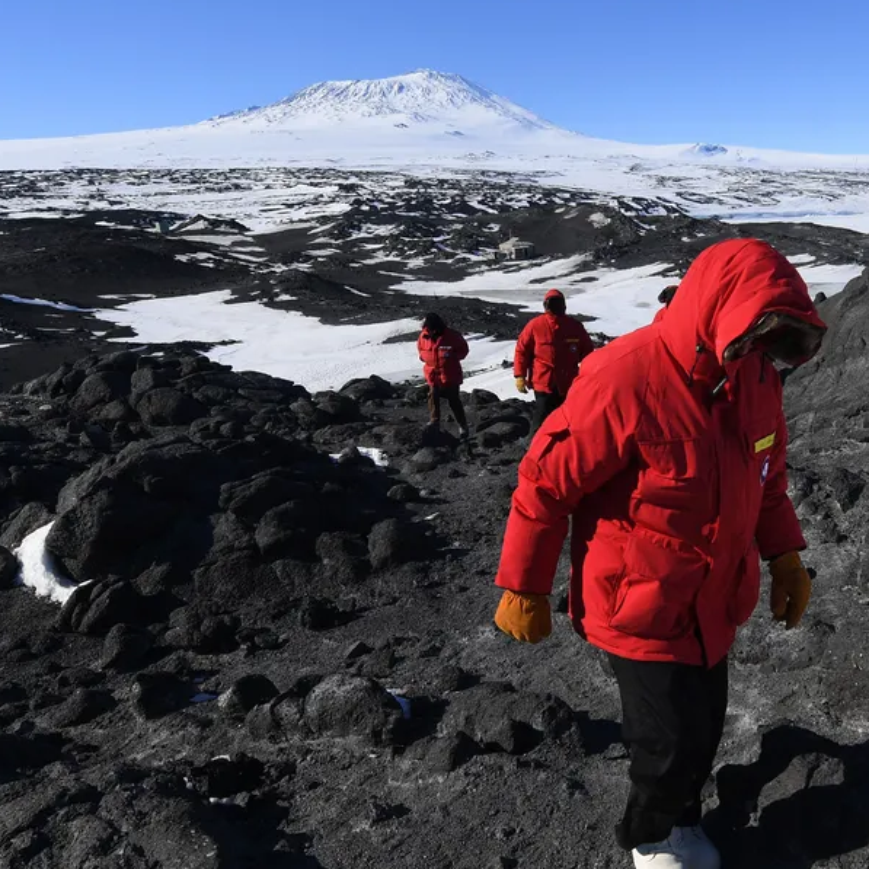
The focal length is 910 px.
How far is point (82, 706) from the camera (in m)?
4.781
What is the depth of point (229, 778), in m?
3.795
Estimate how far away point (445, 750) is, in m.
3.766
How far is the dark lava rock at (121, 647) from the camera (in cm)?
552.7
